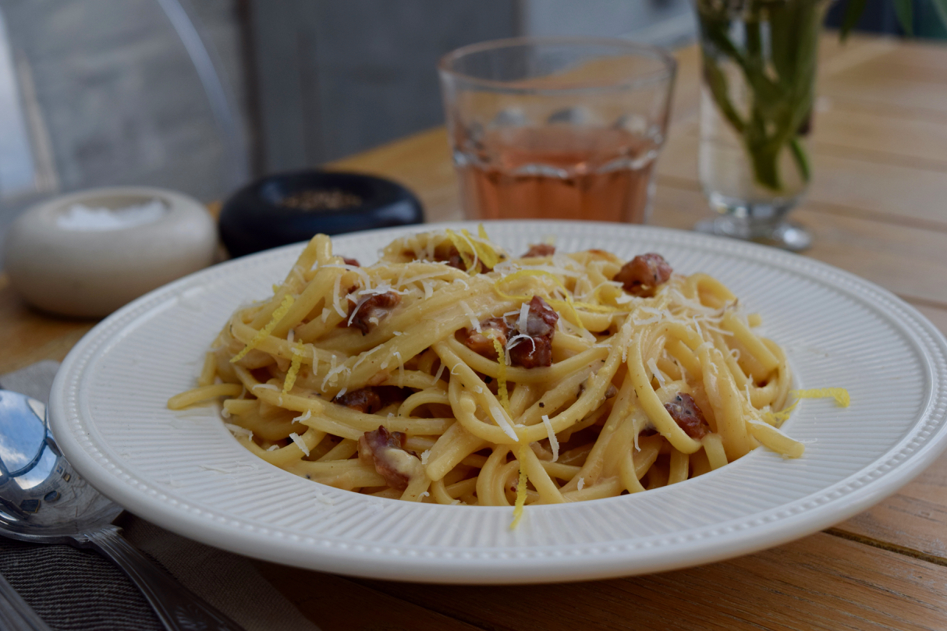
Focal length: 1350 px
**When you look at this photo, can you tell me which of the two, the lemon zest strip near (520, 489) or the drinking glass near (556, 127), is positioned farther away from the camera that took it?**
The drinking glass.

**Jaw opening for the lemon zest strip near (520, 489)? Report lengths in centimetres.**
Approximately 0.2 centimetres.

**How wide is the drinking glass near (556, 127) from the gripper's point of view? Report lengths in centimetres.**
Approximately 8.6 centimetres.

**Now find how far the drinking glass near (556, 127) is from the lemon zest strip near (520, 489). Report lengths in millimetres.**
Approximately 226 millimetres.

